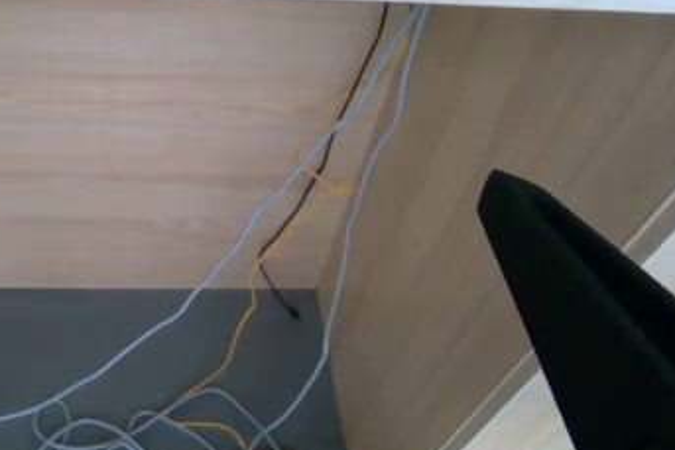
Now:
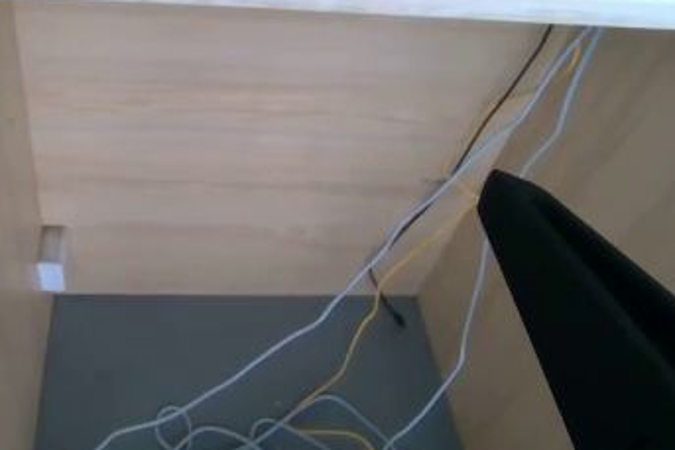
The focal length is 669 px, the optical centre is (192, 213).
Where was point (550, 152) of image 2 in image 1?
[393, 137]
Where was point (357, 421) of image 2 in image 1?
[238, 413]
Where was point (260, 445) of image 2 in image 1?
[135, 437]
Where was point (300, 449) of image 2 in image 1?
[176, 441]
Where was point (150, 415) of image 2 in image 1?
[29, 406]
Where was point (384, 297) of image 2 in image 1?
[276, 290]
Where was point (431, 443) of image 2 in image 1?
[312, 436]
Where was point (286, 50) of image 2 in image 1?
[123, 39]
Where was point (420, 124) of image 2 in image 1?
[277, 114]
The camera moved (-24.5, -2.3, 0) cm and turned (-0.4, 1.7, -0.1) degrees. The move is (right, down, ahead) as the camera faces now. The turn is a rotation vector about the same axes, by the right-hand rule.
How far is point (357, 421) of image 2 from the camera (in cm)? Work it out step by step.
Match in image 1: (238, 413)
Lens distortion: small
With the camera's turn undone = (238, 413) rotated by (0.4, -1.7, 0.1) degrees = (218, 408)
Disparity in x = 218 - 357 = -139 px
Pixels from centre = 218 - 192 = 26 px
Depth = (focal length × move right - pixels from centre × move ahead) / disparity = (669 × (-24.5) - 26 × 0) / (-139) = (-16390.5 - 0) / (-139) = -16390.5 / (-139) = 117.9 cm
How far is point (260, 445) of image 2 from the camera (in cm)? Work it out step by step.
Match in image 1: (135, 437)
Lens distortion: small
With the camera's turn undone = (135, 437) rotated by (0.4, -1.7, 0.1) degrees = (115, 432)
Disparity in x = 115 - 260 = -145 px
Pixels from centre = 115 - 192 = -77 px
Depth = (focal length × move right - pixels from centre × move ahead) / disparity = (669 × (-24.5) - (-77) × 0) / (-145) = (-16390.5 - 0) / (-145) = -16390.5 / (-145) = 113.0 cm
